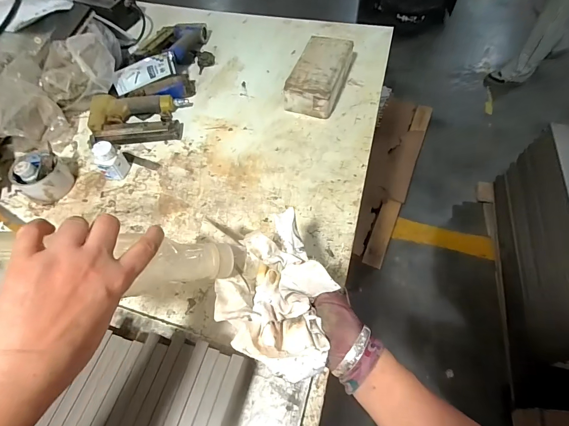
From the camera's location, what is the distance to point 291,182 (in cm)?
59.9

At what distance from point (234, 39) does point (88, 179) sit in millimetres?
541

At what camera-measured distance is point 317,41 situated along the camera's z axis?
28.80 inches

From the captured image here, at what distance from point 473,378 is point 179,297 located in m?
1.306

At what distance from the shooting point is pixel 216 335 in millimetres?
462

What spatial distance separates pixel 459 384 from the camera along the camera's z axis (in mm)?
1300

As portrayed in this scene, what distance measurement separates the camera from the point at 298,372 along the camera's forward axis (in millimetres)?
347

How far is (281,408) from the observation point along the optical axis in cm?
39.6

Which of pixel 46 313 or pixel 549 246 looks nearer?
pixel 46 313

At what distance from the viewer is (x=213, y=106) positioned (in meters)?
0.727

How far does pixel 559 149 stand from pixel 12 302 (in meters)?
1.621

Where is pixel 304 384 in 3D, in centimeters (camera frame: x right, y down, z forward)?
(2.6, 22.1, 40.7)

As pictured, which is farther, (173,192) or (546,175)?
(546,175)

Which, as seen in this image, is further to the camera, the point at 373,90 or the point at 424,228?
the point at 424,228

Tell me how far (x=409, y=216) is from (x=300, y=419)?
1.413 meters

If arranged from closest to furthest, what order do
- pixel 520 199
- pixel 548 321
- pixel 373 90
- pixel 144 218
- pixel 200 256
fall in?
pixel 200 256
pixel 144 218
pixel 373 90
pixel 548 321
pixel 520 199

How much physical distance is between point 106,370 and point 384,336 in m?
1.198

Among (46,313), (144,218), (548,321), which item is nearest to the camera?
(46,313)

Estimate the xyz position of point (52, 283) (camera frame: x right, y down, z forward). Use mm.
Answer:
(-158, 48, 215)

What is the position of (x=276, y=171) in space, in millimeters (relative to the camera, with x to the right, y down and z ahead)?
(-16, -82, 615)

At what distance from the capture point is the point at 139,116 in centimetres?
71.7

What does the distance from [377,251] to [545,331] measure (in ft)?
1.972

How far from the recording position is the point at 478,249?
1.373 m
